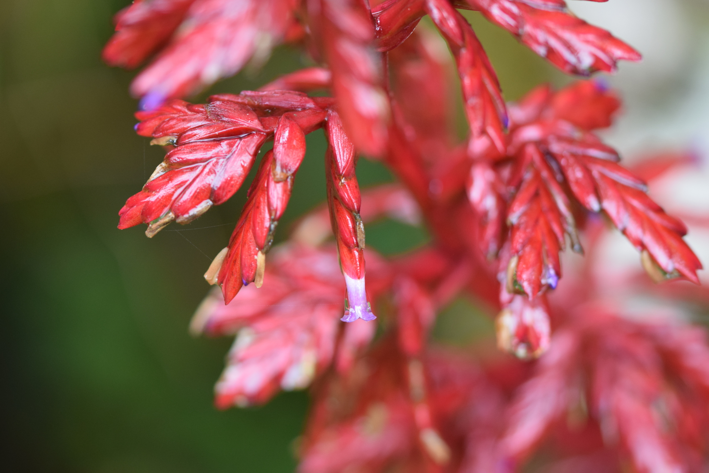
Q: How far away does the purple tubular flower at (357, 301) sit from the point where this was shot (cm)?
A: 21.1
